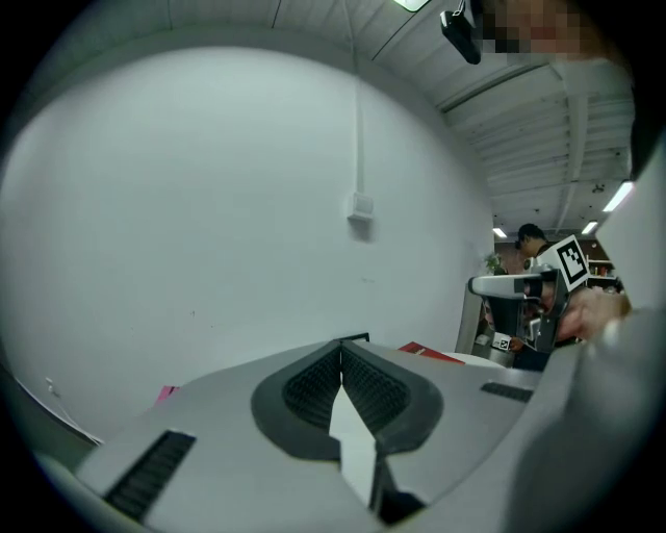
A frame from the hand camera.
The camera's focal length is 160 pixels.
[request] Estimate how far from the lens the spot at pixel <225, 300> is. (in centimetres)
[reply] 39.5 centimetres
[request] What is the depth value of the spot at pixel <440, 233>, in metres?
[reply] 0.806 metres
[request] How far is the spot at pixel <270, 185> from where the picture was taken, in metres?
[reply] 0.437 metres
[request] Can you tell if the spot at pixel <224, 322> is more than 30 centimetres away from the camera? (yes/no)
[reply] yes
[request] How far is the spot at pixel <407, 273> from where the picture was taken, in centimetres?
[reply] 68.5 centimetres
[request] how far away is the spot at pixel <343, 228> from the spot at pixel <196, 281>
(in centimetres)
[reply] 49.6 centimetres
